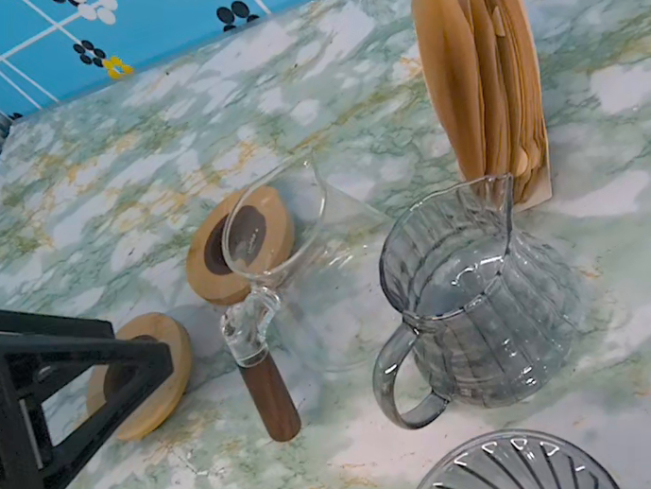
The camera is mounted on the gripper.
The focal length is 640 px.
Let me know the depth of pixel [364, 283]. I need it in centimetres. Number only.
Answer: 47.7
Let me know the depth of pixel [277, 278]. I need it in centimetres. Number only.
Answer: 52.5
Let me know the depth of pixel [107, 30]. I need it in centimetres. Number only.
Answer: 86.1
